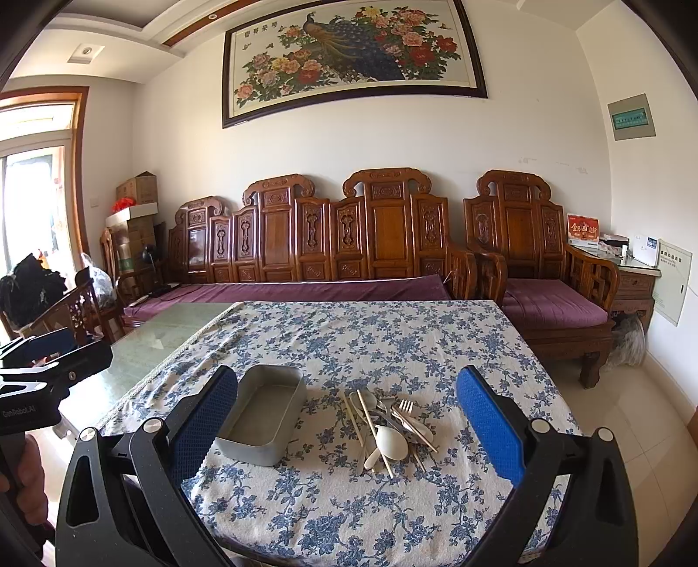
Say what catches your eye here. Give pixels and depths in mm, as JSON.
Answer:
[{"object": "empty metal tray", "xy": [264, 414], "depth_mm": 458}, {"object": "floral tablecloth", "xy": [371, 340], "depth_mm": 696}]

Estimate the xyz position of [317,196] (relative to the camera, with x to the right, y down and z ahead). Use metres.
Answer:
(-0.190, -0.615, 1.612)

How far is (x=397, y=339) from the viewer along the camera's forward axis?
68.5 cm

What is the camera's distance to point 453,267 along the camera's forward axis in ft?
4.241

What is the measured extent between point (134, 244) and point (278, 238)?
4.026 ft

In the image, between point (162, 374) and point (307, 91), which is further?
point (307, 91)

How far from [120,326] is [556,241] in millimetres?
2972

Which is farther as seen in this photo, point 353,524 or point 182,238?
point 182,238

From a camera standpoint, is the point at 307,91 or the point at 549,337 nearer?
the point at 549,337

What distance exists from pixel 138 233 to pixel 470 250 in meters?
2.303

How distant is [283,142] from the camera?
5.018 ft

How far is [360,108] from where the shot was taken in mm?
1368

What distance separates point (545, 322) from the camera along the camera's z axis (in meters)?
0.864

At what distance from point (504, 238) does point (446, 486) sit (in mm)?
1454

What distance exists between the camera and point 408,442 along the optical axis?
37.7 cm

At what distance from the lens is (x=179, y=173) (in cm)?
173.0

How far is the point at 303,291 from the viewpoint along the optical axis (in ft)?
4.641

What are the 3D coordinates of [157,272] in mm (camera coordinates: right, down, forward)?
(-1475, -169, 1710)
